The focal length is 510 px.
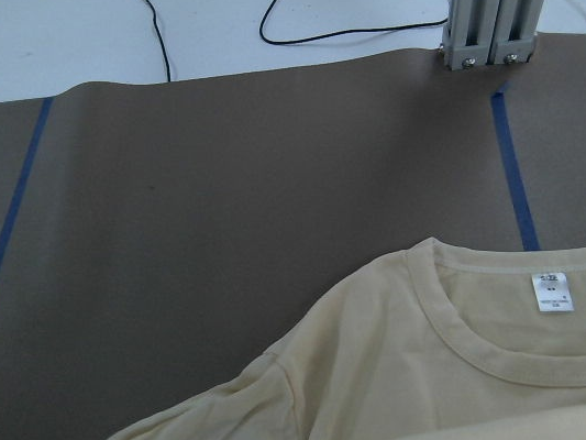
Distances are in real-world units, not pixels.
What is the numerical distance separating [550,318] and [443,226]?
89 millimetres

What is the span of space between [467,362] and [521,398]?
0.035 meters

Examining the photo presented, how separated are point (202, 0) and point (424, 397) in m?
0.605

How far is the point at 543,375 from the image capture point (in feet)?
0.958

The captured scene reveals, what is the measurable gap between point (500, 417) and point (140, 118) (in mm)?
368

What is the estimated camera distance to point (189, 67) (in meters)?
0.635

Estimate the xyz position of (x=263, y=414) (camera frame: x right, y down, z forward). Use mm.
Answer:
(-18, 118, 307)

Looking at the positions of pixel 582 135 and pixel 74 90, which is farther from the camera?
pixel 74 90

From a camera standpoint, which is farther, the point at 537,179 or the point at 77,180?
the point at 77,180

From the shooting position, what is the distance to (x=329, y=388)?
0.310 m

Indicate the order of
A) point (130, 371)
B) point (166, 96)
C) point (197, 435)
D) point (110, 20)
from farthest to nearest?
point (110, 20) > point (166, 96) > point (130, 371) > point (197, 435)

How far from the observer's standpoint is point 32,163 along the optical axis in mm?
452

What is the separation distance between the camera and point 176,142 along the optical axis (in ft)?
1.430

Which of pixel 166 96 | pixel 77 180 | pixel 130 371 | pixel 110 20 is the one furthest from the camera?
pixel 110 20

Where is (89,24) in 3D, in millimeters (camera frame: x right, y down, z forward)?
(-281, -270, 713)

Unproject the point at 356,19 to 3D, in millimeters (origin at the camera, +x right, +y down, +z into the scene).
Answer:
(79, -249, 633)

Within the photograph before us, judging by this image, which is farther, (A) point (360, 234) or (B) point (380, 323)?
(A) point (360, 234)

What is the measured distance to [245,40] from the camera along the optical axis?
64.4cm

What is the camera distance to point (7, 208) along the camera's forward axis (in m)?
0.431

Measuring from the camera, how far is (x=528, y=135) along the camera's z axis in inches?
14.85

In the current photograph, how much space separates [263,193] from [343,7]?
1.200 ft

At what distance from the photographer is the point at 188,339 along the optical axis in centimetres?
34.3

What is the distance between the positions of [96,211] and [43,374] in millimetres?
130
